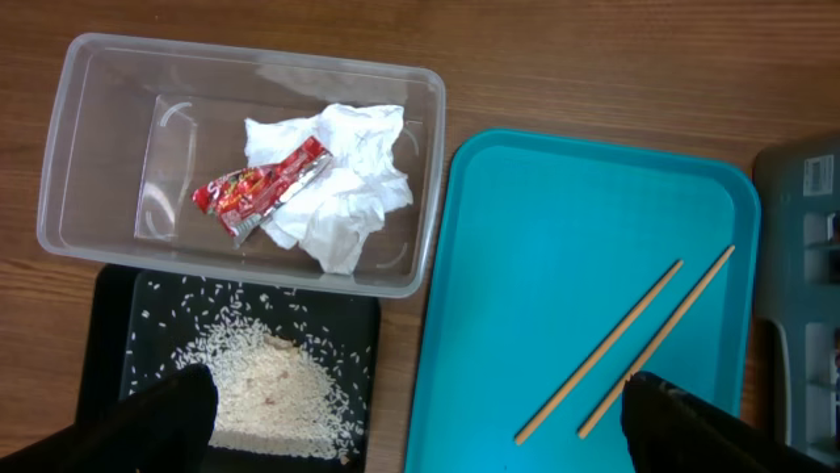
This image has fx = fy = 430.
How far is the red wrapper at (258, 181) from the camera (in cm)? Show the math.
Physical span: about 12.3 cm
Opposite edges: (216, 218), (310, 136)
Span in pixels = sqrt((310 - 216)^2 + (218 - 136)^2) = 125 px
Distance = focal length * physical span / span in pixels = 430 * 12.3 / 125 = 42.3 cm
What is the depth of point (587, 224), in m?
0.427
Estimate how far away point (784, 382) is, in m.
0.384
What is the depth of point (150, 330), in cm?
43.0
